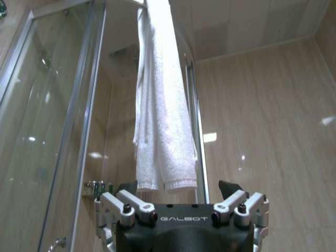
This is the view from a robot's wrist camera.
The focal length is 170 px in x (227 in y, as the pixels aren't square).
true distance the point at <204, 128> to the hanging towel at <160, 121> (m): 0.9
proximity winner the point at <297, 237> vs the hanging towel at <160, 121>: hanging towel at <160, 121>
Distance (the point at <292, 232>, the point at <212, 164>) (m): 0.6
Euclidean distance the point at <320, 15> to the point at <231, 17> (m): 0.7
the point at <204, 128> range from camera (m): 1.4
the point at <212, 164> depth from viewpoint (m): 1.3
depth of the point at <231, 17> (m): 1.3
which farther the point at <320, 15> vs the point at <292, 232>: point at <320, 15>
